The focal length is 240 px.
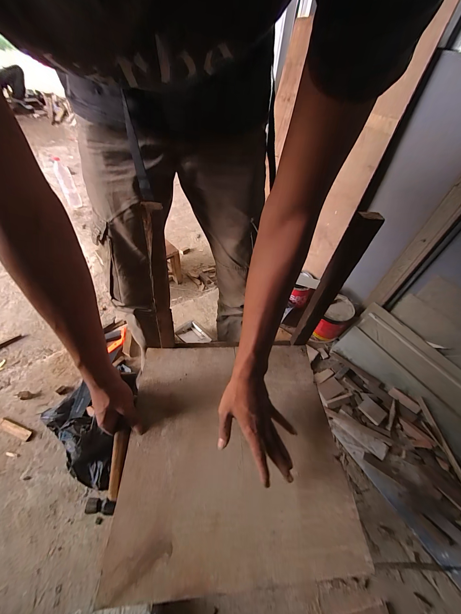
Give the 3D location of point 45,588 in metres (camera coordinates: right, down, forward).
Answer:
(-0.444, 0.676, 0.583)

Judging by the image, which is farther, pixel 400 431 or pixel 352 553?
pixel 400 431

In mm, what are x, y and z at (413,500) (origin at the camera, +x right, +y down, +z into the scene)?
(554, 588, 738)

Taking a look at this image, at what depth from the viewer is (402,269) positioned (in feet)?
2.948

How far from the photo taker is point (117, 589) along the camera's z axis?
1.048 feet

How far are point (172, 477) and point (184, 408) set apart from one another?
110mm

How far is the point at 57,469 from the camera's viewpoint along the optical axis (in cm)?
73.4

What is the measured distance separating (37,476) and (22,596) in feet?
0.807

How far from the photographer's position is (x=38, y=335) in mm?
1067

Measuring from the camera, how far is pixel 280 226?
30.5 cm

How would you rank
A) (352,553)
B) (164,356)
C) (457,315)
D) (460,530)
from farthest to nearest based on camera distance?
(457,315) → (460,530) → (164,356) → (352,553)

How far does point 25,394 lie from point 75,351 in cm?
75.0

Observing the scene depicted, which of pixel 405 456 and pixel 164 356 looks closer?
pixel 164 356

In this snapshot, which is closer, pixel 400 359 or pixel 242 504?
pixel 242 504

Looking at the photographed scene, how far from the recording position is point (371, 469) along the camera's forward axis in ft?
2.561

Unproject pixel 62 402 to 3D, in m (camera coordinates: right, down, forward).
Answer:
(-0.583, 0.330, 0.843)

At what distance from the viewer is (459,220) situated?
0.729m

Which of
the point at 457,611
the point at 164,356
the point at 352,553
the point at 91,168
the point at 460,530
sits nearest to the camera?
the point at 352,553

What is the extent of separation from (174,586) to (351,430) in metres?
0.729

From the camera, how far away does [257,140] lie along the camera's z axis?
0.453 metres

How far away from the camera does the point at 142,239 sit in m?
0.509

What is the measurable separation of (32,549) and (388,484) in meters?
1.014

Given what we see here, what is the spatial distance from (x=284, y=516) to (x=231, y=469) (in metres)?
0.103
